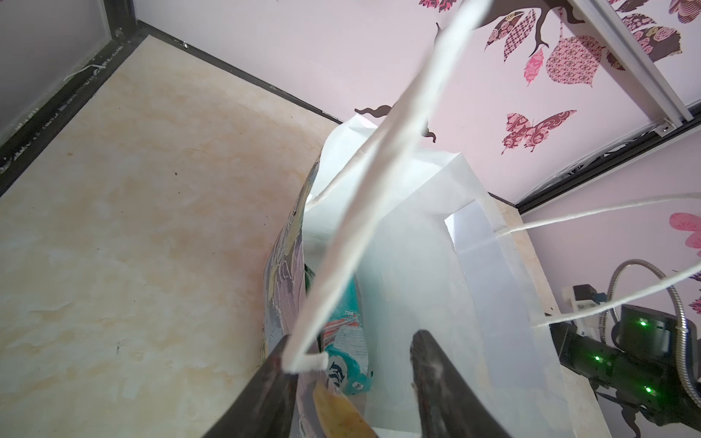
Estimate how far from the lens point (126,104) is. (in millimeters)
359
is point (165,69) nearer to camera compared to point (514,160)
(Y/N)
Y
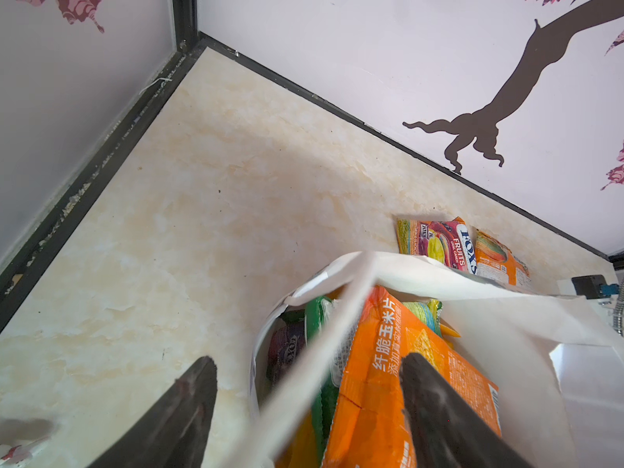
Estimate how far from the lens point (144,285) is. (in millimeters)
311
is point (266,136) nearer to camera compared to point (126,276)
(Y/N)
N
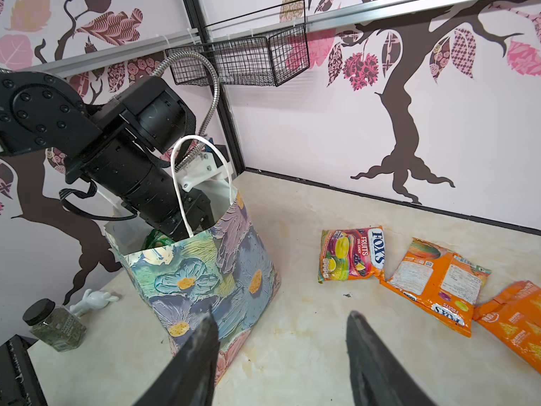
Estimate how far from the lens point (2,122) is. (in millimeters)
197
is point (483,84) nearer to camera compared to point (32,105)
(Y/N)
N
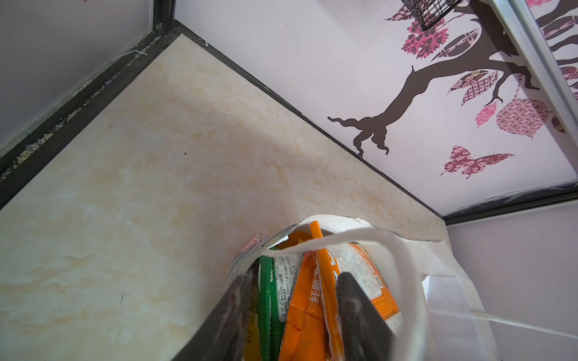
Estimate how far from the lens point (439,44) is. (in millimeters)
432
is point (380,146) nearer to camera compared to point (100,156)
(Y/N)
N
